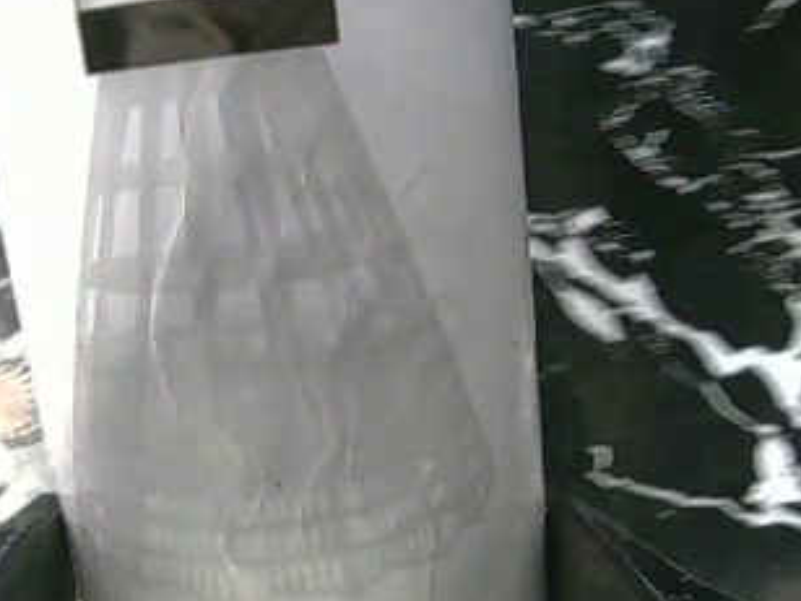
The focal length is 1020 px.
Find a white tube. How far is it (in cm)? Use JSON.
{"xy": [274, 297], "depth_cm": 10.6}
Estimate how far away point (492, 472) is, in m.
0.121
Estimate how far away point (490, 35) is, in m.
0.111
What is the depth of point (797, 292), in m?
0.196
